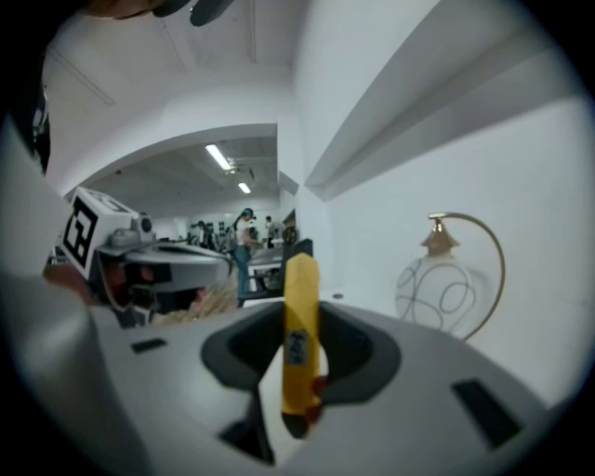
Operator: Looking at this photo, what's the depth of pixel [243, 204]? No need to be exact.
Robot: 5527 mm
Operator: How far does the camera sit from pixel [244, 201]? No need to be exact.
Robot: 5523 mm
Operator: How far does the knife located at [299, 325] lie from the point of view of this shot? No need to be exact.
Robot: 98 mm
